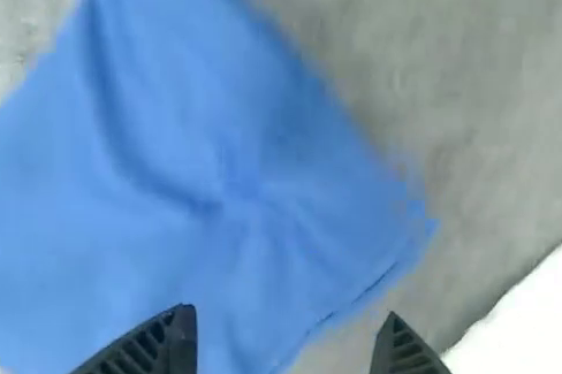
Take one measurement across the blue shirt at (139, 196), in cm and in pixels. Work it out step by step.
Actual size ≈ 15.7 cm
Opposite edges: (8, 96), (318, 333)
Apparent size = √((318 - 8)² + (333 - 96)²) = 390 px
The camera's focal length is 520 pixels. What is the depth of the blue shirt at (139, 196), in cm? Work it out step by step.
Distance = focal length × actual size / apparent size = 520 × 15.7 / 390 = 20.9 cm
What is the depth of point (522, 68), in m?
0.193
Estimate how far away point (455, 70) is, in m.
0.194
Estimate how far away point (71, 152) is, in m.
0.206
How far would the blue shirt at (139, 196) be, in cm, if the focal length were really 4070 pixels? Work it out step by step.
Distance = focal length × actual size / apparent size = 4070 × 15.7 / 390 = 163.8 cm
